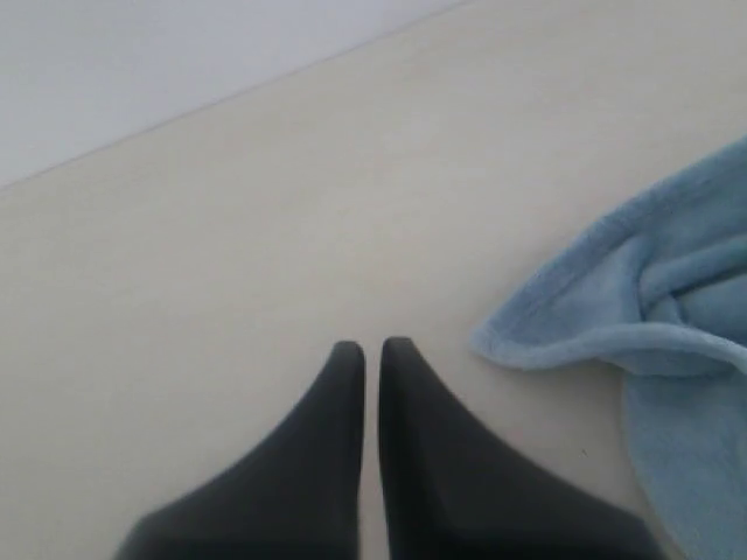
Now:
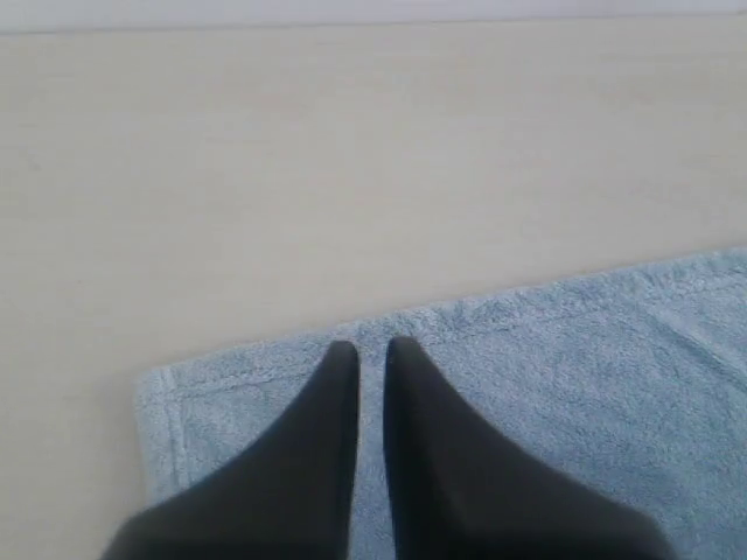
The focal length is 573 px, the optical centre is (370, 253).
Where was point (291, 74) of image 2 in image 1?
[317, 94]
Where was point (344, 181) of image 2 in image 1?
[377, 152]
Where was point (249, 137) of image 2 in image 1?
[304, 146]
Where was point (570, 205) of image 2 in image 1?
[535, 112]
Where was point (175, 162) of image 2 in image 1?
[263, 180]
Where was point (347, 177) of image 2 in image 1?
[377, 149]
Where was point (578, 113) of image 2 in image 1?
[526, 46]
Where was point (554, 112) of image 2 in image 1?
[509, 51]
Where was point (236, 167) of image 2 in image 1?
[302, 169]
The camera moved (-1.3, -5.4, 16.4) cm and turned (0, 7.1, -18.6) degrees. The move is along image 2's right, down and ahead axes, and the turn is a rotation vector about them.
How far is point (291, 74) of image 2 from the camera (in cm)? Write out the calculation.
Match in image 1: (317, 94)
Lens distortion: small
Corrected for the turn = (317, 94) rotated by (0, -7.1, 18.6) degrees = (300, 72)
Shift in x = 300 - 291 = 9 px, too small to triangulate
Depth by eye ≈ 47.0 cm
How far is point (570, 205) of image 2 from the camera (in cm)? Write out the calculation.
Match in image 1: (535, 112)
Lens distortion: small
Corrected for the turn = (535, 112) rotated by (0, -7.1, 18.6) degrees = (496, 163)
Shift in x = 496 - 570 = -74 px
Pixels from centre = 496 - 370 = 126 px
Depth = (focal length * move right - pixels from centre * move ahead) / shift = (573 * (-1.3) - 126 * 16.4) / (-74) = (-744.9 - 2066.4) / (-74) = -2811.3 / (-74) = 38.0 cm
